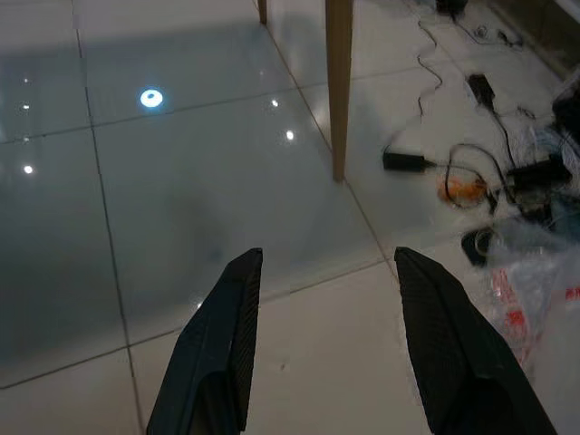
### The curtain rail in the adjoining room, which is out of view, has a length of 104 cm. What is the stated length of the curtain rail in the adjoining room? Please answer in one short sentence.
The curtain rail is 104 cm long.

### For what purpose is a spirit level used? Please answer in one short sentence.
A spirit level is used to check whether a surface is horizontal or vertical.

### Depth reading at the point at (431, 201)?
approximately 890 mm

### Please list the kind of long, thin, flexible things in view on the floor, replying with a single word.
Cables

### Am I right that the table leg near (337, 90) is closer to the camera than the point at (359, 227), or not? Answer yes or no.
yes

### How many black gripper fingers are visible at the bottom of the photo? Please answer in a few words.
Two gripper fingers.

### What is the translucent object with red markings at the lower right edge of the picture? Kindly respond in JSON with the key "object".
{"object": "plastic bag"}

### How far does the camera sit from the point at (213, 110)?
approximately 973 mm

